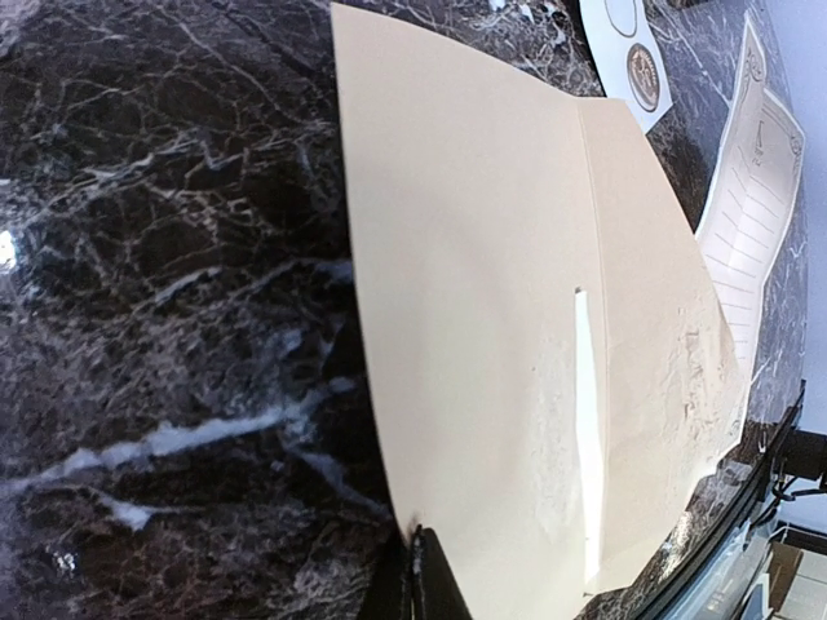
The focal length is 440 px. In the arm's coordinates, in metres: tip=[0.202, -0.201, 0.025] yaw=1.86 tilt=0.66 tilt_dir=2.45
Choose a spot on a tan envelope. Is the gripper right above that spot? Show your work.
Tan envelope: at (558, 386)
Where the gripper would land: (380, 520)
Offset right in the picture ~ 0.060 m
Offset up in the picture ~ 0.028 m
Picture right, in the arm's axes = (cos(yaw), sin(yaw)) = (cos(1.86), sin(1.86)) = (-0.285, 0.958)
Picture up, in the arm's axes = (-sin(yaw), cos(yaw)) = (-0.958, -0.285)
Move = offset right * picture right + offset up * picture up = 0.060 * (-0.285, 0.958) + 0.028 * (-0.958, -0.285) = (-0.044, 0.049) m
New position = tip + move = (0.202, -0.201) + (-0.044, 0.049) = (0.158, -0.152) m
Distance to move = sqrt((-0.044)**2 + 0.049**2) = 0.066 m
Lined up (within 0.02 m)? 0.066 >= 0.02, so no
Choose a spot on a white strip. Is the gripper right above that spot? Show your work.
White strip: at (589, 451)
Where the gripper would land: (380, 520)
Offset right in the picture ~ 0.081 m
Offset up in the picture ~ 0.000 m
Picture right, in the arm's axes = (cos(yaw), sin(yaw)) = (cos(1.86), sin(1.86)) = (-0.285, 0.958)
Picture up, in the arm's axes = (-sin(yaw), cos(yaw)) = (-0.958, -0.285)
Move = offset right * picture right + offset up * picture up = 0.081 * (-0.285, 0.958) + 0.000 * (-0.958, -0.285) = (-0.023, 0.078) m
New position = tip + move = (0.202, -0.201) + (-0.023, 0.078) = (0.179, -0.123) m
Distance to move = sqrt((-0.023)**2 + 0.078**2) = 0.081 m
Lined up (within 0.02 m)? 0.081 >= 0.02, so no
